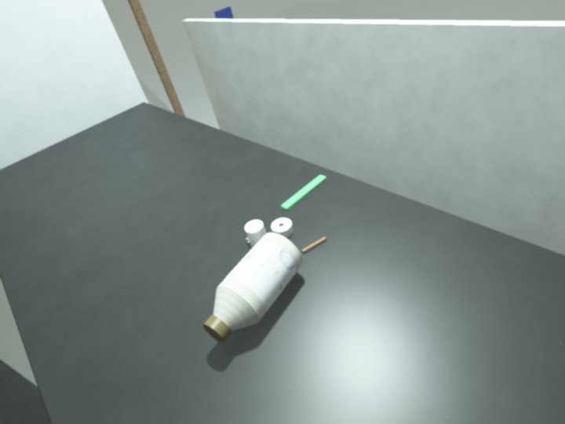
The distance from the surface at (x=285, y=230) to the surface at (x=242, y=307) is 16cm.
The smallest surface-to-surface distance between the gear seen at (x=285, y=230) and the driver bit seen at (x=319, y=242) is 4cm.
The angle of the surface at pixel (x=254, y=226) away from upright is 90 degrees.
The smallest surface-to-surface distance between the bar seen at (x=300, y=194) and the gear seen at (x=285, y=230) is 3cm.
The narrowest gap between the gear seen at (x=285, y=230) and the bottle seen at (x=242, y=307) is 4cm.
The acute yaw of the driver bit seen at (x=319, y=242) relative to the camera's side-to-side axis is 30 degrees.
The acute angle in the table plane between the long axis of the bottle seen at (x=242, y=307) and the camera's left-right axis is 55 degrees.
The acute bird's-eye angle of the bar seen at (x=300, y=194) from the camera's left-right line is 45 degrees.
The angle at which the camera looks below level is 38 degrees.
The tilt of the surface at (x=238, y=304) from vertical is 42 degrees.
